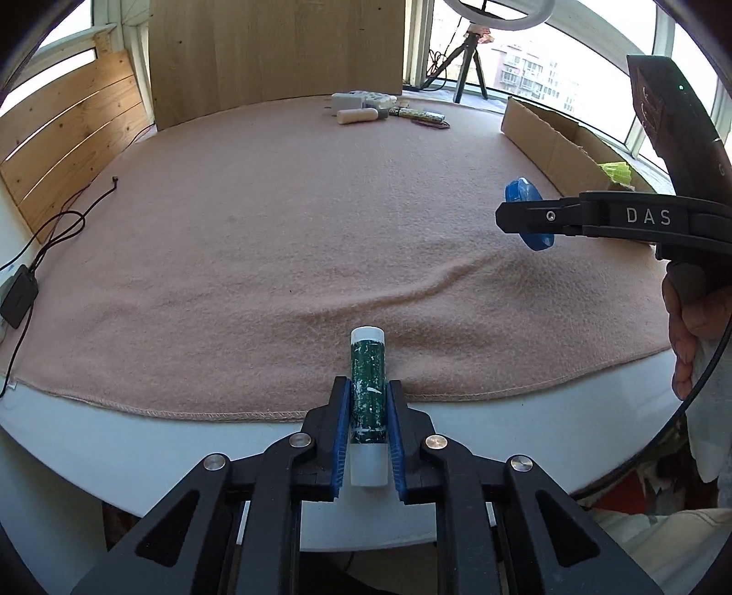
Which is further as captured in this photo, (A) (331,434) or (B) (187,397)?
(B) (187,397)

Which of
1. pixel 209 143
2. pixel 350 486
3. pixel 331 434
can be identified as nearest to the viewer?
pixel 331 434

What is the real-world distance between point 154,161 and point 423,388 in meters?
0.46

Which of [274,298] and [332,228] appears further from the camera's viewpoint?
[332,228]

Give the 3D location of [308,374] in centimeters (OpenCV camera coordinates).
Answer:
(-2.8, 2.9, 12.8)

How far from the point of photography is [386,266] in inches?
6.55

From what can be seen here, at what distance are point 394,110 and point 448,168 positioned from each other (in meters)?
0.19

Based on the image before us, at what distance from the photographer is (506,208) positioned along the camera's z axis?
13.7 cm

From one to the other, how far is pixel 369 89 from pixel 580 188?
44.3 centimetres

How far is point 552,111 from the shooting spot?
11.91 inches

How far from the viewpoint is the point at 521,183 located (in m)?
0.14

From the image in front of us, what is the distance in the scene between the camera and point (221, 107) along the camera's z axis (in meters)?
0.41

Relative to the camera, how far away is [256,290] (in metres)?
0.15

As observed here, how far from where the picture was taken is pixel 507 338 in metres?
0.14

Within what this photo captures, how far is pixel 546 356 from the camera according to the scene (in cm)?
13.5

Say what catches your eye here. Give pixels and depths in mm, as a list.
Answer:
- pink blanket [298,220]: 190 mm

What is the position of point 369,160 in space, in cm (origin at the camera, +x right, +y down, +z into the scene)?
(0.2, -14.6, 24.5)

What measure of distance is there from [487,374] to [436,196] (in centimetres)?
15.1
